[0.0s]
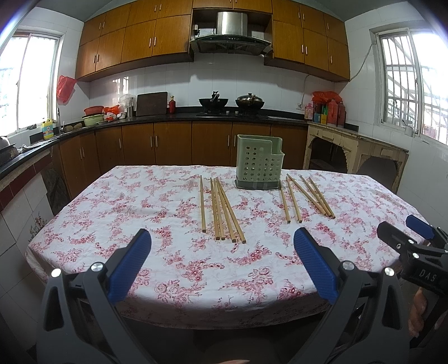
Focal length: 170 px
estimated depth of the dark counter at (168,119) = 1499 mm
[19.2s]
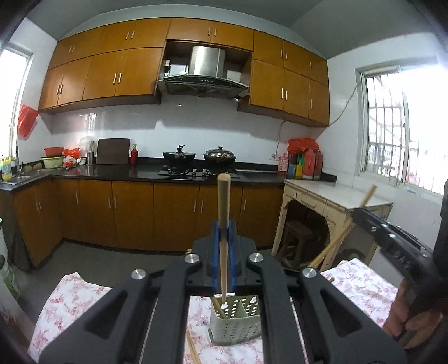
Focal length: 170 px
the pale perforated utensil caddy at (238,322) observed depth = 243 mm
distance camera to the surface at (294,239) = 1479 mm
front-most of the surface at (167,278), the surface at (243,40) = the surface at (167,278)
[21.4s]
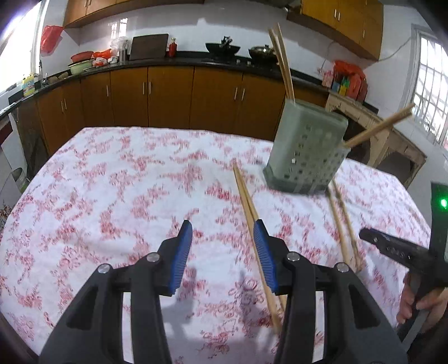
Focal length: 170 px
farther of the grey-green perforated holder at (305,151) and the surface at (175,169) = the surface at (175,169)
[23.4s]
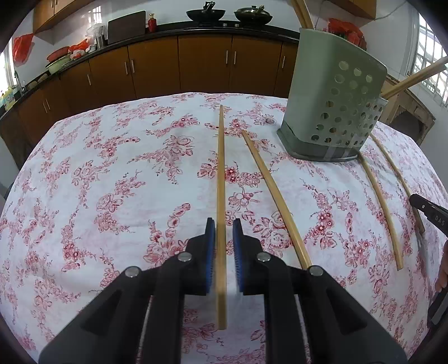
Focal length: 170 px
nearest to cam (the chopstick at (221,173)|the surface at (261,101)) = the chopstick at (221,173)
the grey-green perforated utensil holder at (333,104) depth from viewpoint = 130 mm
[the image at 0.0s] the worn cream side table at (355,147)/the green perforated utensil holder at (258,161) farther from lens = the worn cream side table
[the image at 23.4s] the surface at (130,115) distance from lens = 237 mm
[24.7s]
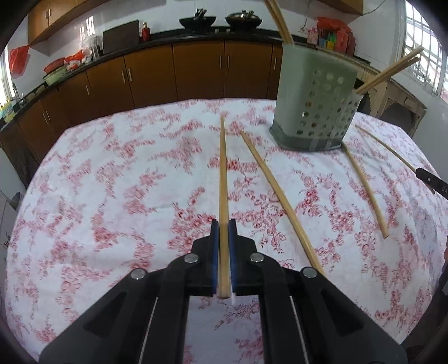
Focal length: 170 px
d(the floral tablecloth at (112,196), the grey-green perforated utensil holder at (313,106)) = 271 mm
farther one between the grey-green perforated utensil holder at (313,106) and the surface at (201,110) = the surface at (201,110)
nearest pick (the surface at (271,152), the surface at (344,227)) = the surface at (344,227)
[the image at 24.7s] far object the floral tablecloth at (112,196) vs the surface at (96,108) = the surface at (96,108)
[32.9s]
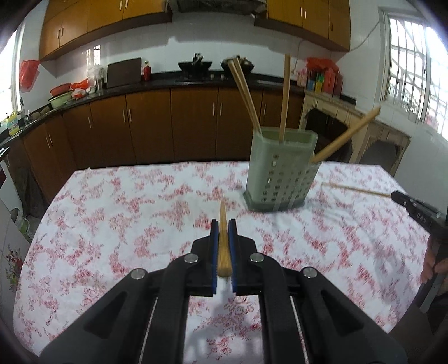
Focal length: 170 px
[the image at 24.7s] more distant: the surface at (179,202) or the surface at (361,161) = the surface at (361,161)
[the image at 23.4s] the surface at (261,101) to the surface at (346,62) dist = 192 mm
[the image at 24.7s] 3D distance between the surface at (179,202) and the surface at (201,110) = 205 mm
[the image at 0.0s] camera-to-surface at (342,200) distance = 431 mm
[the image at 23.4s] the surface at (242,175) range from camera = 166 mm
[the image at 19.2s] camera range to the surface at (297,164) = 2043 mm
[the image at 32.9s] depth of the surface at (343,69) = 1386 mm
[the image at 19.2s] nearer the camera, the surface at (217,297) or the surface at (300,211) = the surface at (217,297)
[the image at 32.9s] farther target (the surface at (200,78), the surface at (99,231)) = the surface at (200,78)
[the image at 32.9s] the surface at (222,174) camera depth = 409 mm
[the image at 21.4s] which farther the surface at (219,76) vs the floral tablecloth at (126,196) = the surface at (219,76)
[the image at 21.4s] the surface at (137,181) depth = 248 mm
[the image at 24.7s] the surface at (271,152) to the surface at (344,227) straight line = 138 mm
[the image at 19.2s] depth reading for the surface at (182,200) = 1398 mm
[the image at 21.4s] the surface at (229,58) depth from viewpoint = 1225 mm
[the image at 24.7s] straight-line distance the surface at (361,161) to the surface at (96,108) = 1748 mm
